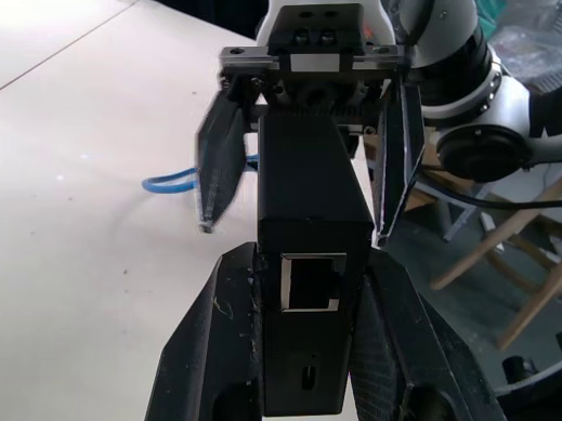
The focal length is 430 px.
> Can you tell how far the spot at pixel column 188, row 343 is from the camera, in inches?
Maybe 2.6in.
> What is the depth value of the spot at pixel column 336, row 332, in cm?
8.5cm.
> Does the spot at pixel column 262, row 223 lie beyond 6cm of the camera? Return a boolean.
true
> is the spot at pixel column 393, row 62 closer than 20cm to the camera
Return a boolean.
true
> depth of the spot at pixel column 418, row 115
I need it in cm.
Looks like 14.6cm.
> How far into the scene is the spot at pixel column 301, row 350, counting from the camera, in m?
It's 0.087m away.
